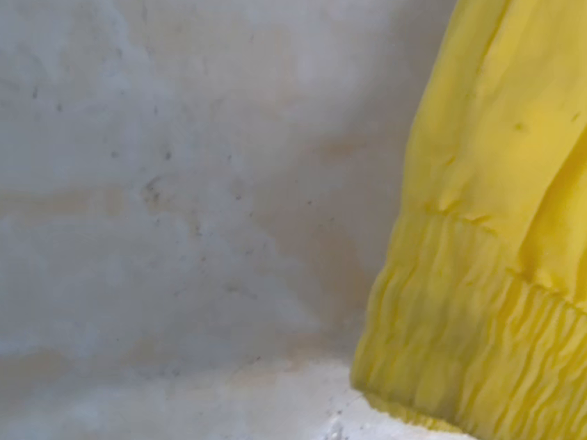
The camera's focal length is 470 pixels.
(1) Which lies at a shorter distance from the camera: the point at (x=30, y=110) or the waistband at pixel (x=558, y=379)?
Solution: the waistband at pixel (x=558, y=379)
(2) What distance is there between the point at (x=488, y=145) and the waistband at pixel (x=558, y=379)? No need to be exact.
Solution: 79 mm
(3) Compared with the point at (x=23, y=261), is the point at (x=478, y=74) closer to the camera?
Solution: yep
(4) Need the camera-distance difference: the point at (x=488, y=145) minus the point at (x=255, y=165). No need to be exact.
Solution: -45 mm
